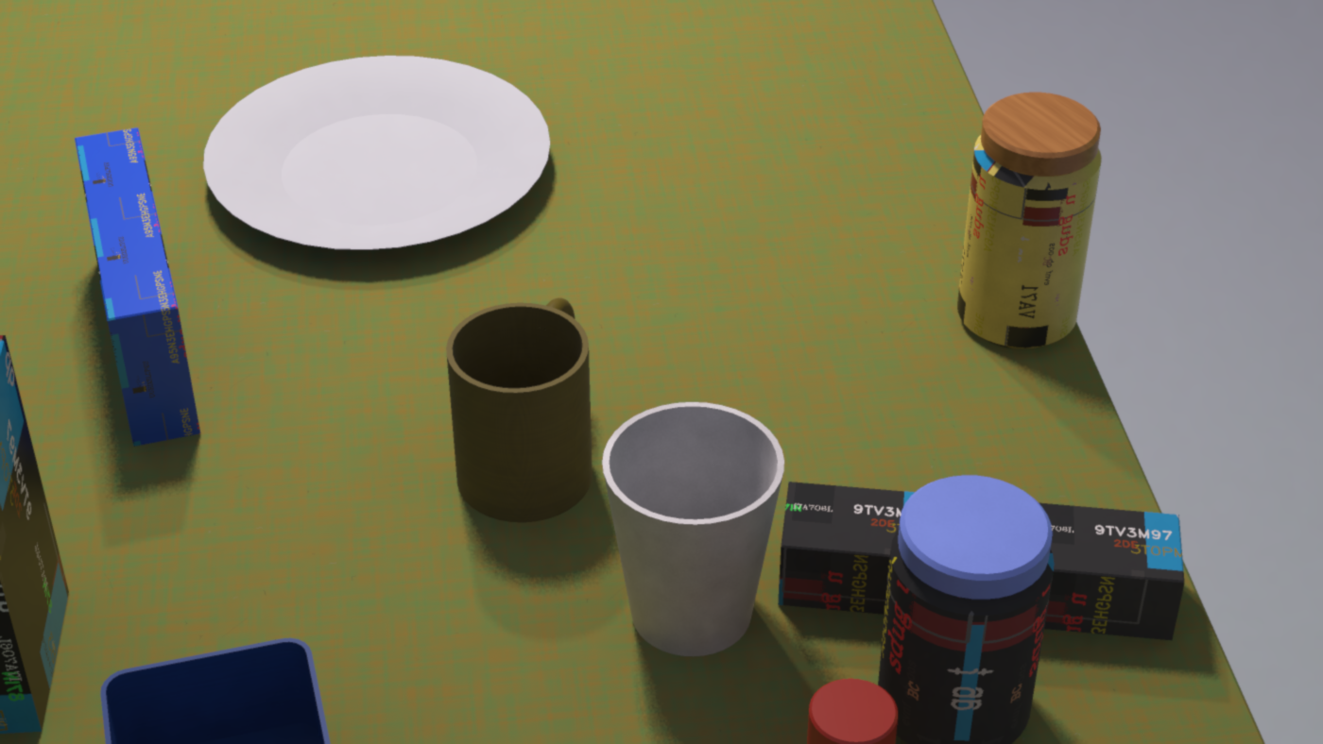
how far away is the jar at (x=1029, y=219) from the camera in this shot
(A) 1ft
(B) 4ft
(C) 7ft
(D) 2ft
B
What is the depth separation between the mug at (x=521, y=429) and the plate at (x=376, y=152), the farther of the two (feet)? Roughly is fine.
1ft
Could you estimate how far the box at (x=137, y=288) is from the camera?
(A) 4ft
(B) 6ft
A
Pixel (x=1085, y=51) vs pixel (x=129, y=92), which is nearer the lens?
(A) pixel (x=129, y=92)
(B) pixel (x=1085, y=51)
A
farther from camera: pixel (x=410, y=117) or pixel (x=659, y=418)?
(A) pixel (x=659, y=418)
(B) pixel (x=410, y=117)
B
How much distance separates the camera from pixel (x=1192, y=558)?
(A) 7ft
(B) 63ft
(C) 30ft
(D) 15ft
A
